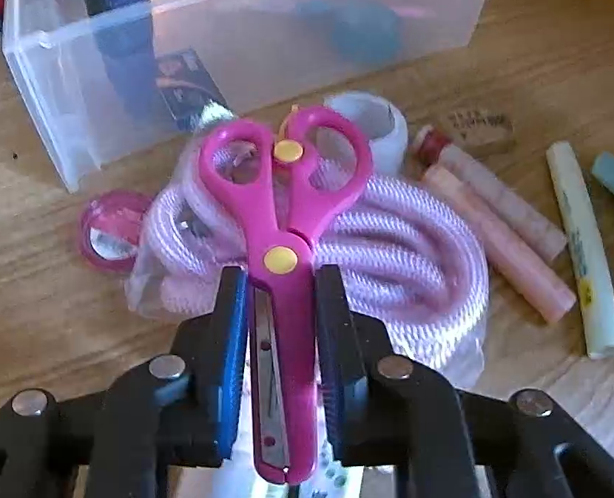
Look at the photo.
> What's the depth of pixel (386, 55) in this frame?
about 22.9 cm
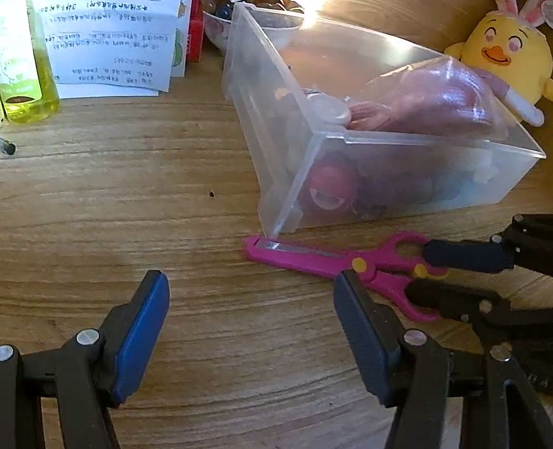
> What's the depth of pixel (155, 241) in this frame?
about 15.2 cm
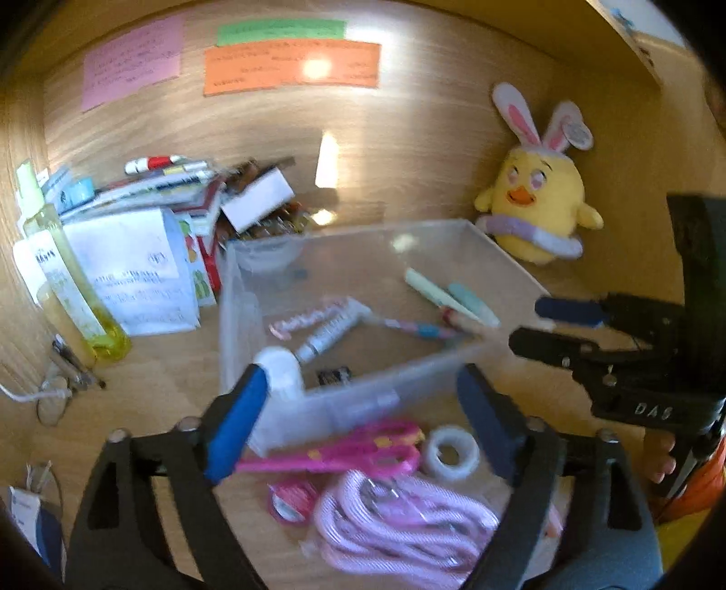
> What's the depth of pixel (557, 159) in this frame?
about 28.5 cm
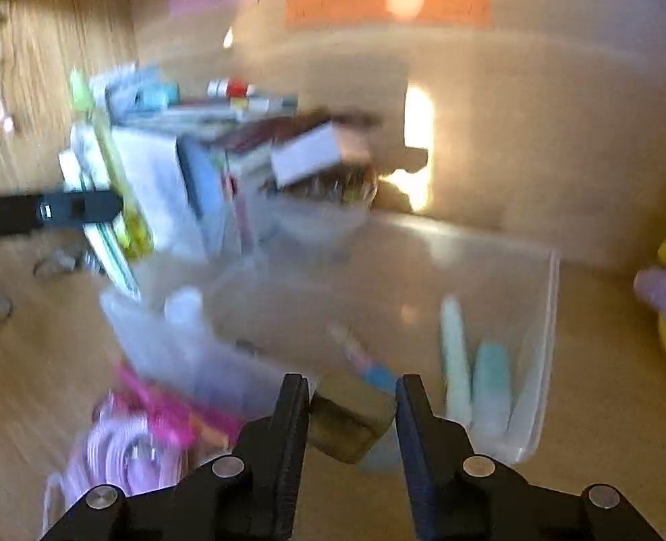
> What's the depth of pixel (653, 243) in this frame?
about 30.5 cm
